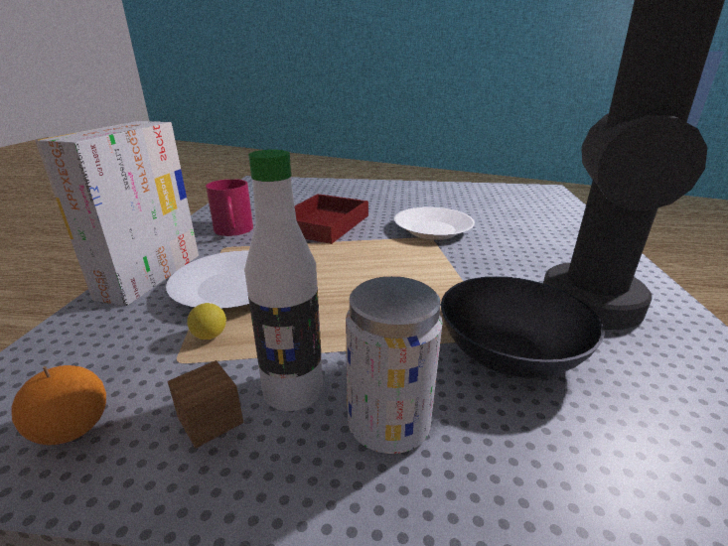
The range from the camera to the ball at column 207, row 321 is 18 inches.
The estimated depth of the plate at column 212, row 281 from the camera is 24 inches.
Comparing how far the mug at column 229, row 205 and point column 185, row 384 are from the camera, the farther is the mug at column 229, row 205.
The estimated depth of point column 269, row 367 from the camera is 14 inches.
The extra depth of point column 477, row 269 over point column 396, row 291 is 13 inches.
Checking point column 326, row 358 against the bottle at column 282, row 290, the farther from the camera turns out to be point column 326, row 358.
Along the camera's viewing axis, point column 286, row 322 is 13 inches out.
